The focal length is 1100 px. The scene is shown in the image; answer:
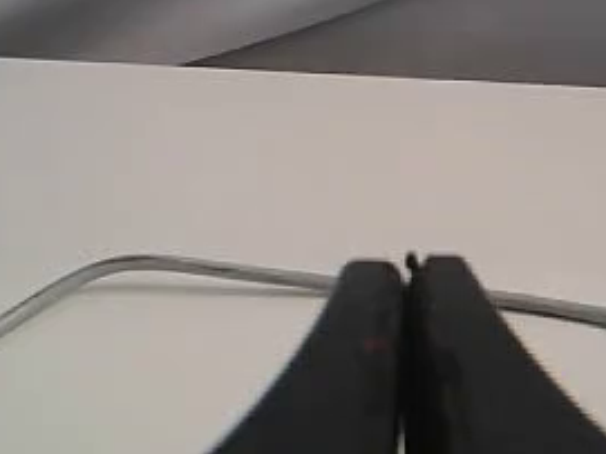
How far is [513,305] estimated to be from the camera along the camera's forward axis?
48.3cm

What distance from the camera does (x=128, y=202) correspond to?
0.548 meters

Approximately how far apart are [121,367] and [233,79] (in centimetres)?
27.7

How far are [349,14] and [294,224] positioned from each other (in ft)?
1.391

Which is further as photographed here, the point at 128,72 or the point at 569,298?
the point at 128,72

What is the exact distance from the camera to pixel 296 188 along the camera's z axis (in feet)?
1.856

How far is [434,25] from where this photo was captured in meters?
0.939

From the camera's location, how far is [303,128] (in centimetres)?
62.6

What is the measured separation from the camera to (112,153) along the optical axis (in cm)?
58.9

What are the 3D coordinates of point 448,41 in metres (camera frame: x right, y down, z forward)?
(0.127, -0.162, 0.950)

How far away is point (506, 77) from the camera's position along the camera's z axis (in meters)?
0.979

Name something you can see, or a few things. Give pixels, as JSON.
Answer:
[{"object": "cord", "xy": [133, 267]}]

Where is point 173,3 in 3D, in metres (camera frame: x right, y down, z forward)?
(-0.106, -0.182, 0.893)

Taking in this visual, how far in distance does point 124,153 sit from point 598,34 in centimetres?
53.2

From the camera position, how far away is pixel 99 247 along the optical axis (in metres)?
0.514

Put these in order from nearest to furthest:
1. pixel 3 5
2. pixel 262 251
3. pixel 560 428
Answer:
pixel 560 428 < pixel 262 251 < pixel 3 5

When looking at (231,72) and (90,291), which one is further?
(231,72)

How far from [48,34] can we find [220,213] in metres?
0.406
